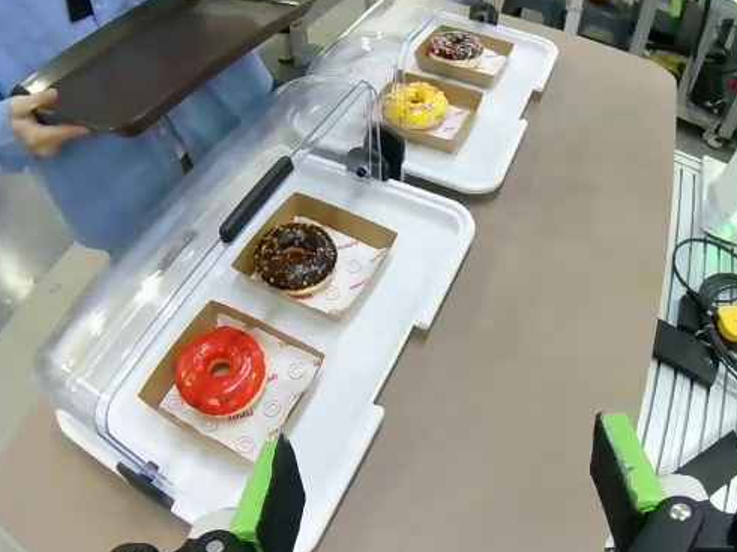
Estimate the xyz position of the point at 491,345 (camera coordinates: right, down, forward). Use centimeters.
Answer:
(13.0, 7.4, 56.3)

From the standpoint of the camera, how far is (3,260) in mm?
1740

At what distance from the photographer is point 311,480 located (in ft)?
1.545

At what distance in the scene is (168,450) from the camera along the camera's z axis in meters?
0.486

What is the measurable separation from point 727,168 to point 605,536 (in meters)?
0.752

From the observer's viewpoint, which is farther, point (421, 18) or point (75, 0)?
point (421, 18)

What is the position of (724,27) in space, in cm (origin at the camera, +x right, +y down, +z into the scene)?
(194.9, -138.8, 232.7)

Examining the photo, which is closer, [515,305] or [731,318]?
[515,305]

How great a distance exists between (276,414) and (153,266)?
19.8cm

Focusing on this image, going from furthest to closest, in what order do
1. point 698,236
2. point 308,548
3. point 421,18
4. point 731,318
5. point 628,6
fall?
point 628,6 > point 698,236 > point 731,318 > point 421,18 > point 308,548

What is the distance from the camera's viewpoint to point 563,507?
0.458 metres

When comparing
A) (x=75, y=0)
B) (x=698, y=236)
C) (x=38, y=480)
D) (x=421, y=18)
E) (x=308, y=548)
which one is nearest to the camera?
(x=308, y=548)

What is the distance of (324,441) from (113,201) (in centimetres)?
40.8

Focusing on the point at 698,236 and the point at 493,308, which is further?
the point at 698,236

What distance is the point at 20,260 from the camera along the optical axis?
68.60 inches

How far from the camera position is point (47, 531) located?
0.432m

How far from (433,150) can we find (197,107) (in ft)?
1.073

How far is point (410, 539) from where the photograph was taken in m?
0.446

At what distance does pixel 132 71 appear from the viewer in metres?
0.509

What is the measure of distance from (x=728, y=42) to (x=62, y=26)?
3153 millimetres

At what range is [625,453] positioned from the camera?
109 mm

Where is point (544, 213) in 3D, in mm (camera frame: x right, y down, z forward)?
(226, -81, 675)

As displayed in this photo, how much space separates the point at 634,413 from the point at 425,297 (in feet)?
0.842
